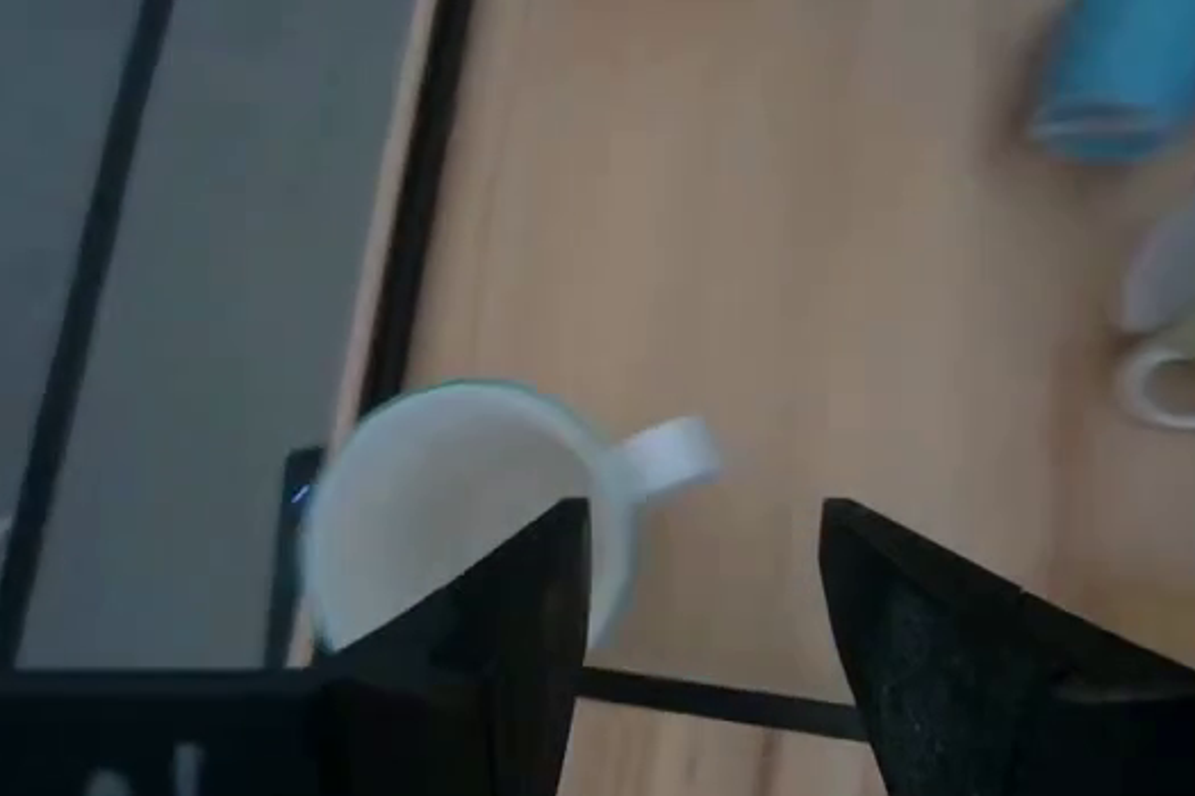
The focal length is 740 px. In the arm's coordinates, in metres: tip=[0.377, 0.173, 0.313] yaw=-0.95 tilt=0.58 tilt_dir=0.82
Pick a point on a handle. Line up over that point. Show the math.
Handle: pixel (670, 458)
Spot straight below the gripper: (740, 560)
Offset right in the picture ≈ -0.016 m
Offset up in the picture ≈ 0.024 m
Picture right, in the arm's axes = (cos(yaw), sin(yaw)) = (cos(-0.95), sin(-0.95)) = (0.582, -0.813)
Picture up, in the arm's axes = (-sin(yaw), cos(yaw)) = (0.813, 0.582)
Move = offset right · picture right + offset up · picture up = -0.016 · (0.582, -0.813) + 0.024 · (0.813, 0.582) = (0.010, 0.027) m
New position = tip + move = (0.377, 0.173) + (0.010, 0.027) = (0.387, 0.200) m
Length of the move = √(0.010² + 0.027²) = 0.029 m
Already lined up (within 0.02 m)? 0.029 ≥ 0.02, so no
